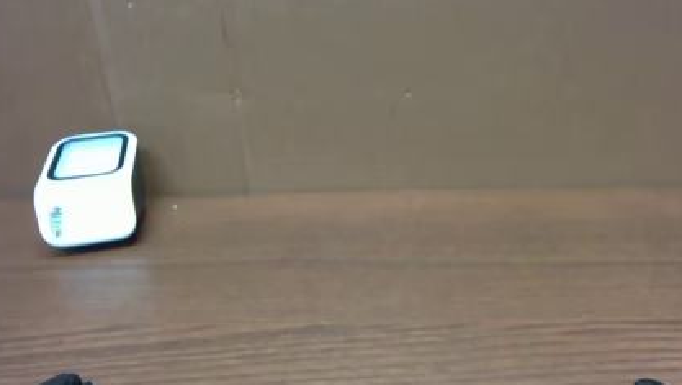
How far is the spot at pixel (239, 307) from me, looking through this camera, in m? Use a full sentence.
The spot at pixel (239, 307) has a depth from the camera of 0.44 m.
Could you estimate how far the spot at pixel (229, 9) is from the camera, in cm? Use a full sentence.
In camera coordinates, the spot at pixel (229, 9) has a depth of 58 cm.
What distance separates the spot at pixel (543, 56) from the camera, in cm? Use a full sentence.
The camera sees the spot at pixel (543, 56) at a depth of 57 cm.
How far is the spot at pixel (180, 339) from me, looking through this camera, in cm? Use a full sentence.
The distance between the lens and the spot at pixel (180, 339) is 41 cm.
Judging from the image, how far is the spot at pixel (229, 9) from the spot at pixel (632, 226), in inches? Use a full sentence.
Between the spot at pixel (229, 9) and the spot at pixel (632, 226), the distance is 19 in.
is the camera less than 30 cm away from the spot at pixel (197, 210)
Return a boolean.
False
